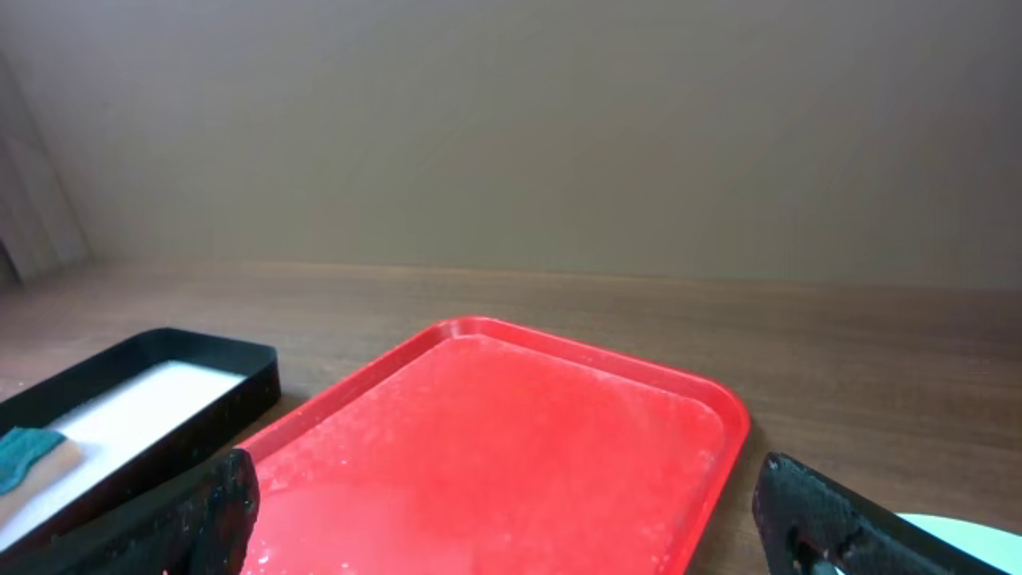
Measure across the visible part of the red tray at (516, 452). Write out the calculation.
Actual size ≈ 34.9 cm
Edges: (243, 446), (740, 446)
Size in pixels = 740 - 243 = 497 px
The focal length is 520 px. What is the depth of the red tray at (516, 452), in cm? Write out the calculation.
Distance = focal length × actual size / size in pixels = 520 × 34.9 / 497 = 36.5 cm
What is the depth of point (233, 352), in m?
0.471
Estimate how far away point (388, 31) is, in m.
0.594
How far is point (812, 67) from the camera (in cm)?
48.5
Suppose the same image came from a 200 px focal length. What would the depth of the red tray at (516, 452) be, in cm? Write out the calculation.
Distance = focal length × actual size / size in pixels = 200 × 34.9 / 497 = 14.0 cm
